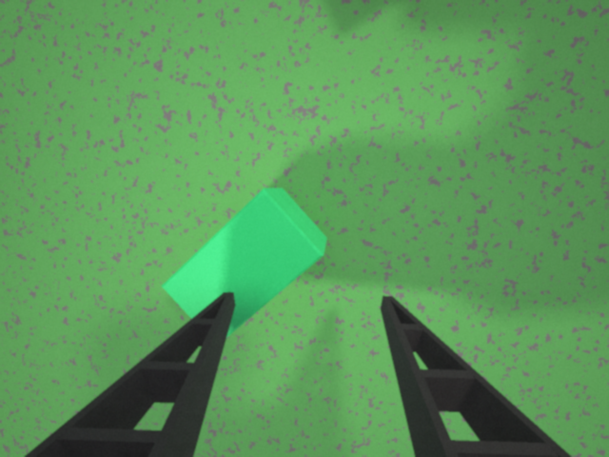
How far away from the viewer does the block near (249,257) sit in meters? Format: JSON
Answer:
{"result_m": 0.115}
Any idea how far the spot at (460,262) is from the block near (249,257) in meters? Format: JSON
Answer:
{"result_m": 0.107}
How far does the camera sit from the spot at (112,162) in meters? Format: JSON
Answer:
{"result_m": 0.160}
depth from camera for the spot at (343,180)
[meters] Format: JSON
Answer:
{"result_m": 0.147}
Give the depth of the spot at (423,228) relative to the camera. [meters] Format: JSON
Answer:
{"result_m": 0.146}
